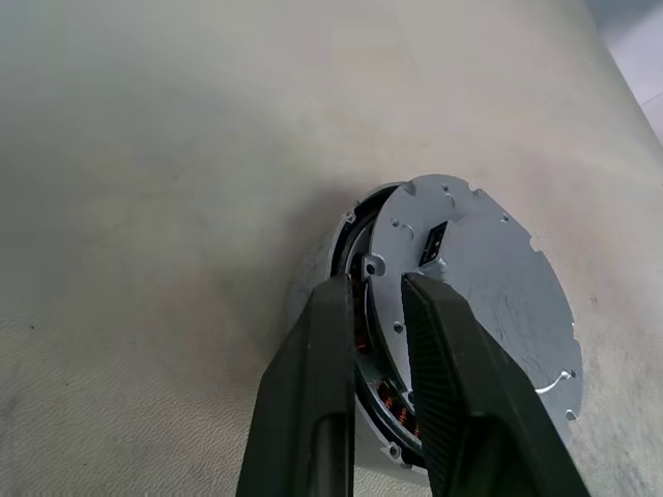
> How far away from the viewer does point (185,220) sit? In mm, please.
115 mm
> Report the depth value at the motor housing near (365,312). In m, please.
0.11 m
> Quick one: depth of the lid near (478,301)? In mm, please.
114 mm
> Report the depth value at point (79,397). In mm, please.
86 mm
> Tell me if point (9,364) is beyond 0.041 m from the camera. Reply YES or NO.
YES
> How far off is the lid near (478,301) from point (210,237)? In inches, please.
3 in
